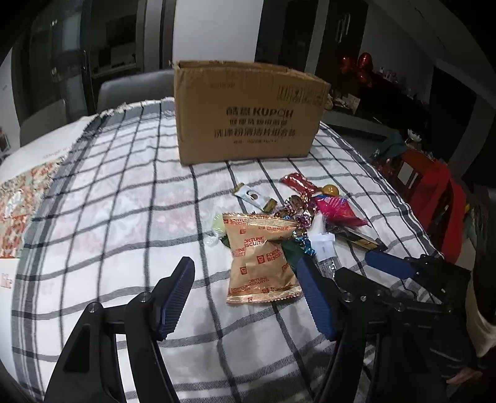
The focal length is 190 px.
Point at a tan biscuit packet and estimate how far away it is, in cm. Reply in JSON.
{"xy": [262, 276], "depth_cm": 15.0}
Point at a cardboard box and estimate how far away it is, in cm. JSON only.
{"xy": [236, 109], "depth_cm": 23.1}
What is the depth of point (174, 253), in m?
0.18
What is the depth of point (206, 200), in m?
0.24
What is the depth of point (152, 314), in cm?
6.3
